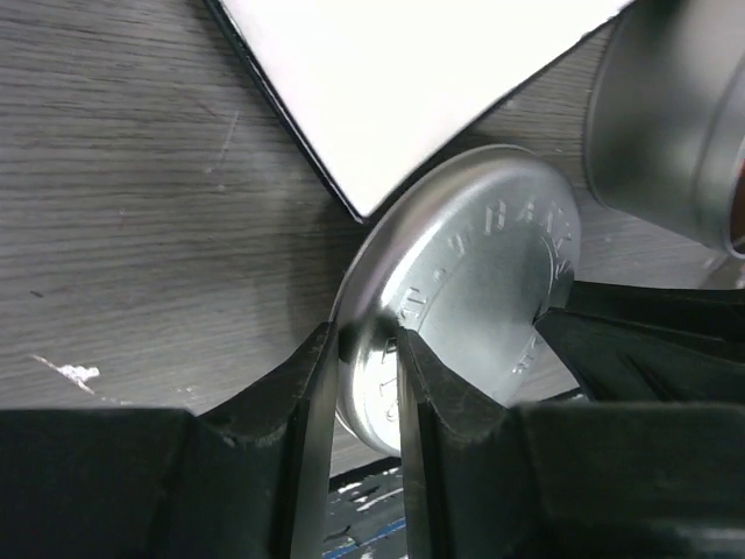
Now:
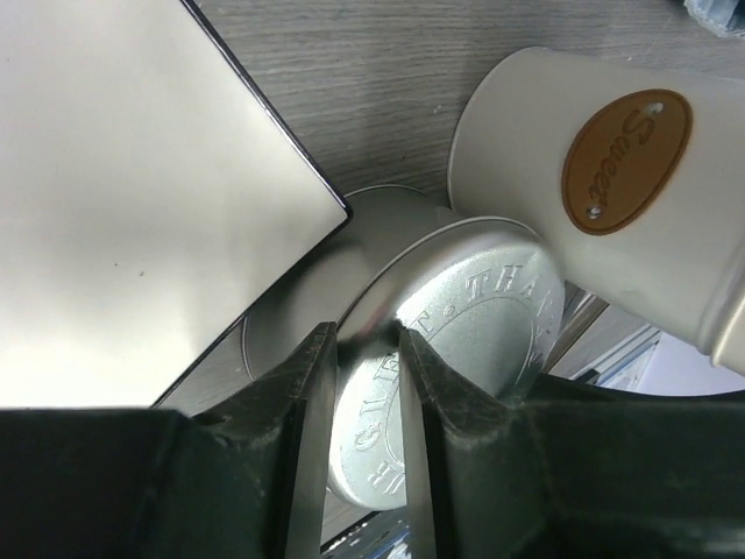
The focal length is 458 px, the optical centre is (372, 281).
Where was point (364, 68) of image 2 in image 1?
out of view
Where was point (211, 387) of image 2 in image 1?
[564, 98]
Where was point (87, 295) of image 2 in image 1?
out of view
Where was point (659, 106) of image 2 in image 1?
out of view
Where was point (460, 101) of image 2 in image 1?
out of view
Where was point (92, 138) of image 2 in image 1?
out of view
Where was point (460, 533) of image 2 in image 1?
on the gripper
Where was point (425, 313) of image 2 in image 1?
moved
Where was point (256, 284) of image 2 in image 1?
out of view
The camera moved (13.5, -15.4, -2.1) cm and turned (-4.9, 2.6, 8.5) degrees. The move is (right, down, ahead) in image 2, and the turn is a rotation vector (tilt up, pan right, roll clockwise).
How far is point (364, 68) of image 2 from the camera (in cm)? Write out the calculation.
Match in image 1: out of view, so can't triangulate
Depth ≈ 18.4 cm
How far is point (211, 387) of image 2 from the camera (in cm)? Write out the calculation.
Match in image 1: (564, 98)
Lens distortion: small
Without the rotation = (564, 98) rotated by (4.9, -2.6, -8.5) degrees = (515, 29)
Disparity in y = 29 - 387 = -358 px
Pixels from centre = 29 - 281 = -252 px
Depth = (focal length · move down - pixels from centre · move ahead) / disparity = (458 · (-15.4) - (-252) · (-2.1)) / (-358) = (-7053.2 - 529.2) / (-358) = -7582.4 / (-358) = 21.2 cm
